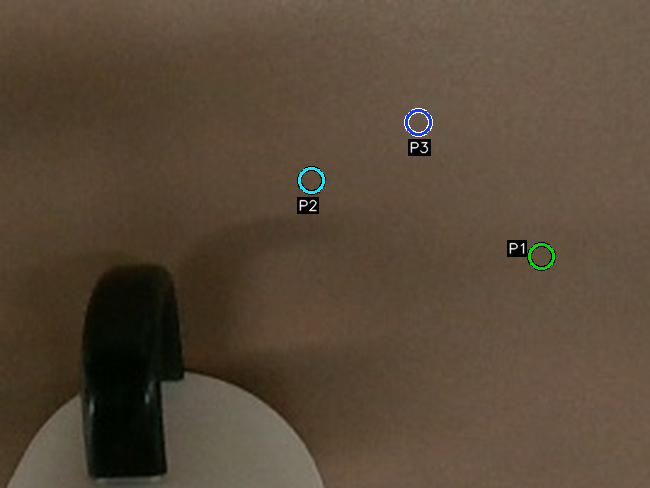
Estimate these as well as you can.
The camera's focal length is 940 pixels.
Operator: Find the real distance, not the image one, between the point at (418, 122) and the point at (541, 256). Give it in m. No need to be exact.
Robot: 0.05 metres
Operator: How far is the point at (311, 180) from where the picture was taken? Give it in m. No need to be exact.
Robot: 0.25 metres
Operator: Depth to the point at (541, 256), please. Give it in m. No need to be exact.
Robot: 0.26 metres
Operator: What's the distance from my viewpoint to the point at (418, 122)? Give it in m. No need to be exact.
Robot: 0.25 metres
